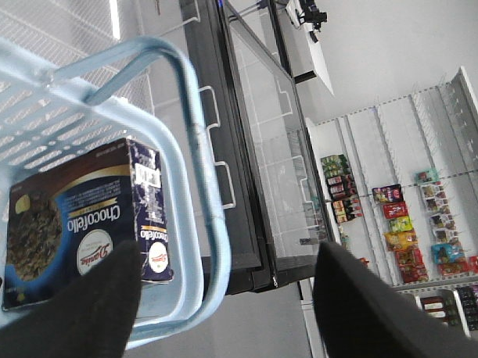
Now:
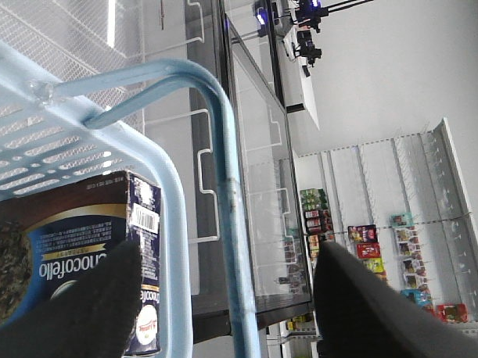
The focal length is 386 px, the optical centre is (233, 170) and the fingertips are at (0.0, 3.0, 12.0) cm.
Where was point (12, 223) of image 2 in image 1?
[40, 193]
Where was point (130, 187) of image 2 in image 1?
[130, 151]
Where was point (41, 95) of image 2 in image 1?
[45, 80]
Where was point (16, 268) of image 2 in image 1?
[49, 227]
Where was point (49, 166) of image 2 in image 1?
[64, 142]
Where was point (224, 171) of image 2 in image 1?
[190, 119]
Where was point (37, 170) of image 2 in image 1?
[55, 148]
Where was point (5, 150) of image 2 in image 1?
[26, 131]
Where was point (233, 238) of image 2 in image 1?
[200, 167]
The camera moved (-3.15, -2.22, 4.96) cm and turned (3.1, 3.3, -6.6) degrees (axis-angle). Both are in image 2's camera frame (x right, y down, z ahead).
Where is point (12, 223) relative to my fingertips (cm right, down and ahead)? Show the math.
In image 1: (40, 193)
Lens distortion: small
Corrected for the turn = (40, 193) rotated by (-3.1, -3.3, 6.6) degrees = (8, 191)
Shift in y = 191 − 223 = -32 px
Pixels from centre = 191 − 170 = 21 px
Depth = (focal length × move down − pixels from centre × move ahead) / shift = (386 × (-2.22) − 21 × 4.96) / (-32) = (-856.92 − 104.16) / (-32) = -961.08 / (-32) = 30.0 cm
Right of the camera ≈ -17.0 cm
Down from the camera ≈ 4.1 cm
Offset = (right, down, depth) − fingertips = (-17.0, 4.1, 30.0) − (0.0, 3.0, 12.0) = (-17.0, 1.1, 18.0) cm
Between the fingers? no
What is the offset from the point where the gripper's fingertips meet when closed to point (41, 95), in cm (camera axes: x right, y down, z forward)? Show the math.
In image 1: (45, 80)
Lens distortion: small
Corrected for the turn = (45, 80) rotated by (-3.1, -3.3, 6.6) degrees = (30, 77)
Shift in y = 77 − 95 = -18 px
Pixels from centre = 77 − 170 = -93 px
Depth = (focal length × move down − pixels from centre × move ahead) / shift = (386 × (-2.22) − (-93) × 4.96) / (-18) = (-856.92 − (-461.28)) / (-18) = -395.64 / (-18) = 22.0 cm
Right of the camera ≈ -10.8 cm
Down from the camera ≈ -4.2 cm
Offset = (right, down, depth) − fingertips = (-10.8, -4.2, 22.0) − (0.0, 3.0, 12.0) = (-10.8, -7.2, 10.0) cm
Between the fingers? no
